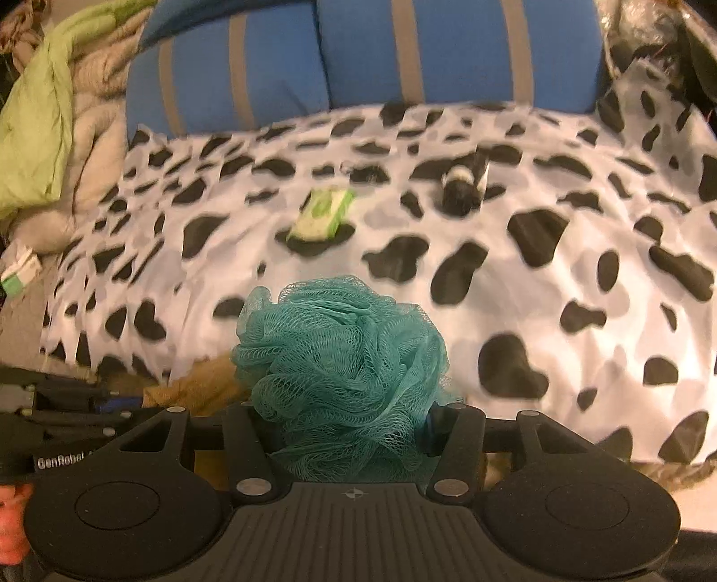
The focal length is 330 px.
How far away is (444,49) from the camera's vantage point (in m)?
0.48

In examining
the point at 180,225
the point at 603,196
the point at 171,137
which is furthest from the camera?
the point at 171,137

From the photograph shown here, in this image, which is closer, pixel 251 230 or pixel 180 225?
pixel 251 230

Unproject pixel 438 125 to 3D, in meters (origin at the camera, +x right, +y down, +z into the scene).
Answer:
(0.151, -0.329, 0.517)

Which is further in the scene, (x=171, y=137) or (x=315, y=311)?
(x=171, y=137)

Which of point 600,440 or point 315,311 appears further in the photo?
point 600,440

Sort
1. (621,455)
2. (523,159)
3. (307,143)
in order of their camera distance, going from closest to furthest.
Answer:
(621,455) < (523,159) < (307,143)

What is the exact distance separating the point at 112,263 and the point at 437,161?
575 millimetres

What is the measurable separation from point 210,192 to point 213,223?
0.396 ft

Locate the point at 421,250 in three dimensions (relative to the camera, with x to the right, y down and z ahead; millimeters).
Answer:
(70, -62, 338)

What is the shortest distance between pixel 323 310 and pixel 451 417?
0.06 metres

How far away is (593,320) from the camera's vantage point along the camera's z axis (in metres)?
0.25

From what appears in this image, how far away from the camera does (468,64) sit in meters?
0.48

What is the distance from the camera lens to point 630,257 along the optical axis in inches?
10.38

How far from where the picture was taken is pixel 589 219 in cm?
29.7

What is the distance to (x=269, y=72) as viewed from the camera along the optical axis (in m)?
0.59

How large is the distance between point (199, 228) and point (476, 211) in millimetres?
387

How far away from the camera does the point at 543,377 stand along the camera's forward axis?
256 millimetres

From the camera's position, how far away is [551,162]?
37.4cm

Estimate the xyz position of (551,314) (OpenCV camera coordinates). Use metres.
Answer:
(0.174, 0.003, 0.259)

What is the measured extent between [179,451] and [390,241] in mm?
322

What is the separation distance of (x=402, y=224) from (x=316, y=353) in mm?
298

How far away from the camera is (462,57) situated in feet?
1.56
